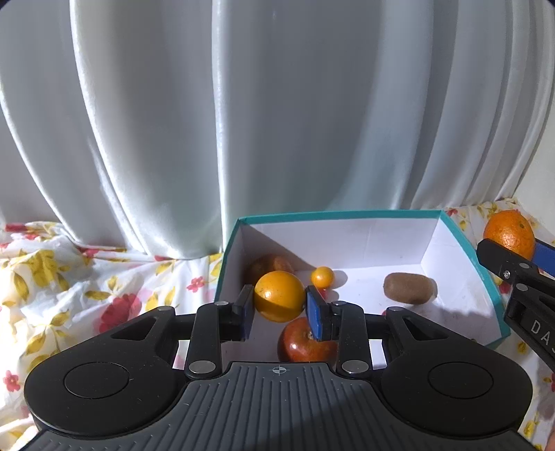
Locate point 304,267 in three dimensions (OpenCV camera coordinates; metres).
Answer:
(0.041, 0.058, 0.386)

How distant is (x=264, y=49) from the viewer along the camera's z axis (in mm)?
236

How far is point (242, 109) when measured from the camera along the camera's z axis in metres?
0.272

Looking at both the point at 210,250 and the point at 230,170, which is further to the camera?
the point at 210,250

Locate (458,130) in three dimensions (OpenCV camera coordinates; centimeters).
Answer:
(31.1, -17.0, 34.3)

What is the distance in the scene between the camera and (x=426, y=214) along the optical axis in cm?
31.5

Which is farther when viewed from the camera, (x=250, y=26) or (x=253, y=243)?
(x=253, y=243)

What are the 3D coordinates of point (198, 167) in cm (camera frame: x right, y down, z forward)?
(-10.4, -8.2, 32.8)

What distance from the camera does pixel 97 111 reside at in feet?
0.737

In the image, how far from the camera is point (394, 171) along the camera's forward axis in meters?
0.392

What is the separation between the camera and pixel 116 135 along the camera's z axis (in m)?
0.255

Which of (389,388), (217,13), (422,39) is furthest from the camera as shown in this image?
(422,39)

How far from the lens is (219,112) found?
0.264 metres

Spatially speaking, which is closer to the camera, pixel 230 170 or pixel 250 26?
pixel 250 26

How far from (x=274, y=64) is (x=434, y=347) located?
0.298 metres

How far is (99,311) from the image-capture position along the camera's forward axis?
310 mm

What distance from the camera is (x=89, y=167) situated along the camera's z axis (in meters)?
0.307

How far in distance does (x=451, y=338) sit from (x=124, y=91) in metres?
0.341

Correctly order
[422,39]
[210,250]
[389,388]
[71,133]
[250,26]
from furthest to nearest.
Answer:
[210,250]
[71,133]
[422,39]
[250,26]
[389,388]

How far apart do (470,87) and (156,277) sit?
2.020ft

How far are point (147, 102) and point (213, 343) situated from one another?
0.942 feet

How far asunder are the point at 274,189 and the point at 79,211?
32.7 cm

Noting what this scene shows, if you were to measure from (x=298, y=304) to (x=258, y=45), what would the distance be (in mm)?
260
